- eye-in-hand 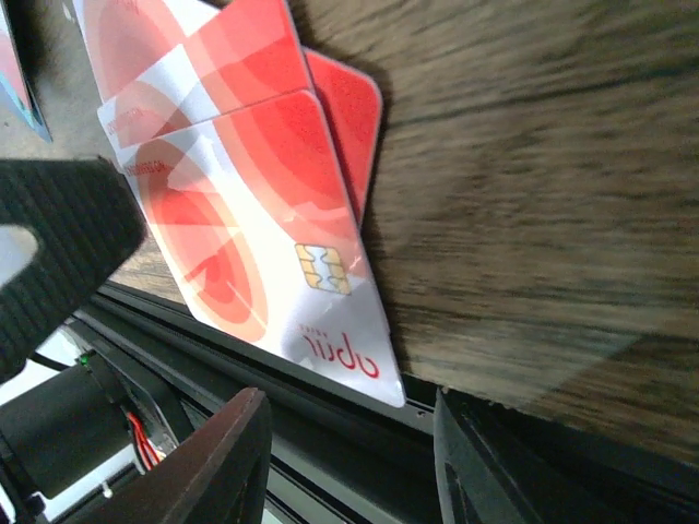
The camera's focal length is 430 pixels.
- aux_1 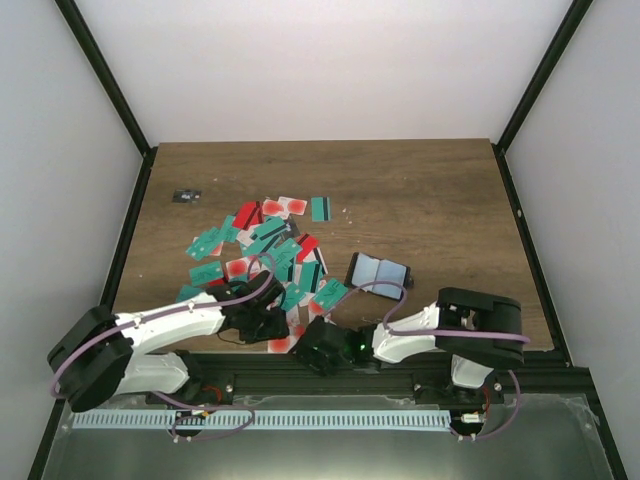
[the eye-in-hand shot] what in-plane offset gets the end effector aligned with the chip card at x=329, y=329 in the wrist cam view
Left: 0.005 meters and up: 0.025 meters
